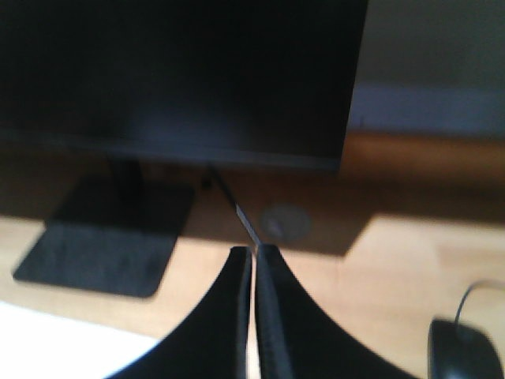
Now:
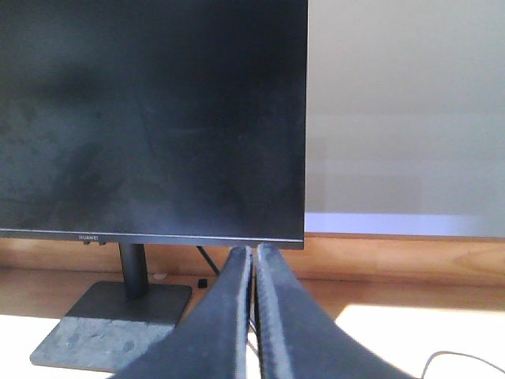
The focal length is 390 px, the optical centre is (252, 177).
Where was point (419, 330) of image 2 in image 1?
[457, 250]
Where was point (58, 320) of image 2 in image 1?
[44, 229]
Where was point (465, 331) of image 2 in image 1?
out of view
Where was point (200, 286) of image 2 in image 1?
[203, 187]
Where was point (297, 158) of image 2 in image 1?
[345, 46]
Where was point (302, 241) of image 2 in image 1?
[339, 161]
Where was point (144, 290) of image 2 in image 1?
[138, 192]
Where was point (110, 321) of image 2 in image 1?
[102, 231]
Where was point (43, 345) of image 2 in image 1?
[28, 261]
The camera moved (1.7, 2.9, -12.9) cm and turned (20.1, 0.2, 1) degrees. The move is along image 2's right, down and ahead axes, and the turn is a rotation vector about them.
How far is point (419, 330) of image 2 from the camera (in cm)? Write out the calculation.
In image 1: (457, 250)
Lens distortion: small
With the camera's turn undone = (457, 250) rotated by (-20.1, -0.2, -1) degrees = (487, 404)
Parallax in y = 404 − 330 = 74 px
Pixels from centre = 404 − 177 = 227 px
Depth = (focal length × move down − pixels from centre × move ahead) ÷ parallax = (390 × 2.9 − 227 × (-12.9)) ÷ 74 = (1131 − (-2928.3)) ÷ 74 = 4059.3 ÷ 74 = 54.9 cm
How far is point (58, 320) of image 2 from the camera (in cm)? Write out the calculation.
In image 1: (44, 229)
Lens distortion: small
With the camera's turn undone = (44, 229) rotated by (-20.1, -0.2, -1) degrees = (19, 386)
Parallax in y = 386 − 320 = 66 px
Pixels from centre = 386 − 177 = 209 px
Depth = (focal length × move down − pixels from centre × move ahead) ÷ parallax = (390 × 2.9 − 209 × (-12.9)) ÷ 66 = (1131 − (-2696.1)) ÷ 66 = 3827.1 ÷ 66 = 58.0 cm
